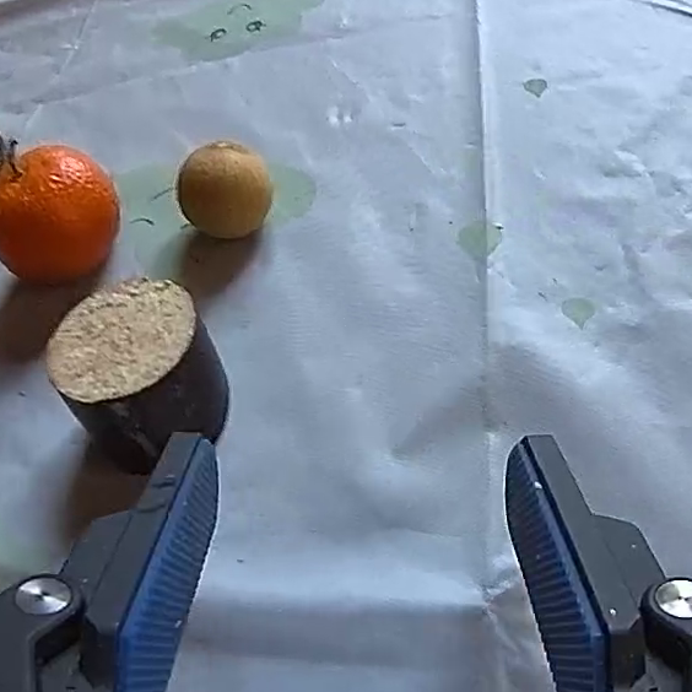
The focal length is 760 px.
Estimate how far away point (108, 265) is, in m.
0.20
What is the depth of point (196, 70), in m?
0.26
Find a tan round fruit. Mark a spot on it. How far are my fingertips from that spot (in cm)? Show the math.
Where the fingertips would meet: pixel (365, 460), depth ≈ 12.9 cm
Tan round fruit: pixel (225, 190), depth ≈ 19.0 cm
Ahead = object depth − fingertip depth = 19.0 − 12.9 = 6.1 cm
Right of the fingertips ≈ -3.5 cm
Down from the fingertips ≈ -5.2 cm
Total distance = √(ahead² + right² + down²) = √(6.1² + (-3.5)² + (-5.2)²) = 8.7 cm
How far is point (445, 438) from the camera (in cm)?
14.9
